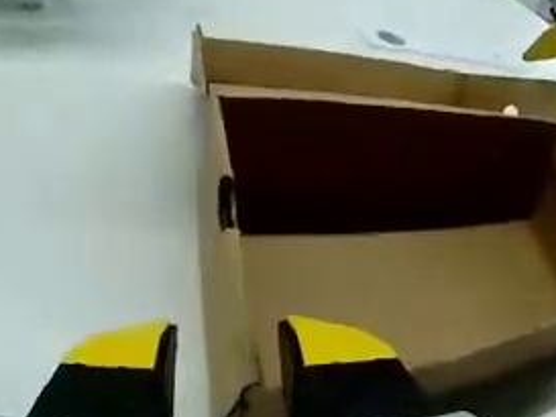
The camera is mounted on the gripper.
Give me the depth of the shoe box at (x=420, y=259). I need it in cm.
28.7
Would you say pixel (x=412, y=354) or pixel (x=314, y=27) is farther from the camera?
pixel (x=314, y=27)
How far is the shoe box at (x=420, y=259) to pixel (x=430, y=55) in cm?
36.4
